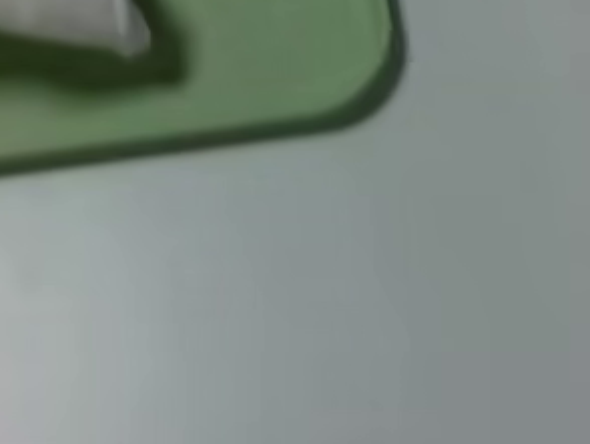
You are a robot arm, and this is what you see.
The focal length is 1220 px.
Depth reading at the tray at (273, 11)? Close to 45.2 cm.
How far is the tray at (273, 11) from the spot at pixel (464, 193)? The distance is about 9.9 cm.
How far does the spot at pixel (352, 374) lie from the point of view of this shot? Close to 41.5 cm.
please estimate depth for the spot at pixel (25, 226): It's 43.1 cm away.
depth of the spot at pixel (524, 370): About 41.4 cm from the camera.
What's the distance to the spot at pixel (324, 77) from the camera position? Roughly 44.6 cm from the viewpoint.
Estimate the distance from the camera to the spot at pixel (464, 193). It's about 43.1 cm away.
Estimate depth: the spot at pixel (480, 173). 43.3 cm from the camera.
